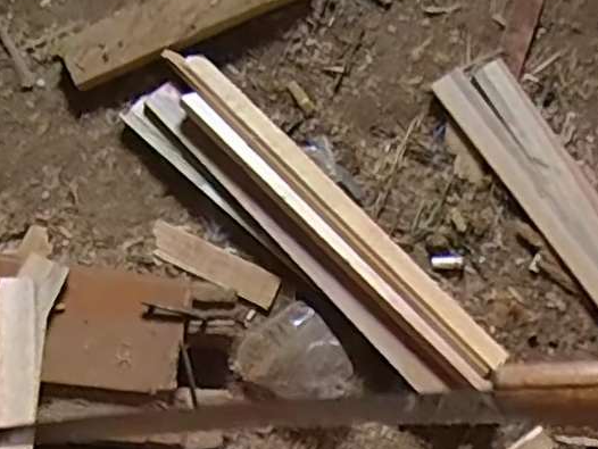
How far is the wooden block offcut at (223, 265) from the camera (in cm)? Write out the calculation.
Edges: (152, 234), (276, 295)
True span ≈ 12.7 cm
Apparent span = √((276 - 152)² + (295 - 234)²) = 138 px
Focal length ≈ 730 px
Distance from the camera = focal length × true span / apparent span = 730 × 12.7 / 138 = 67.2 cm
